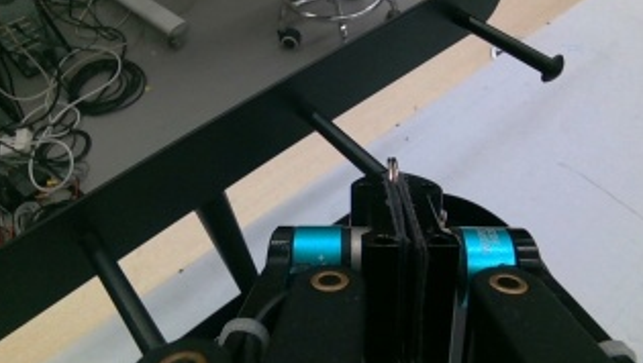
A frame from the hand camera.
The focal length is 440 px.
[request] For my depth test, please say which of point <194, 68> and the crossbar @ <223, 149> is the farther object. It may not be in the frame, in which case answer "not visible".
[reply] Point <194, 68>.
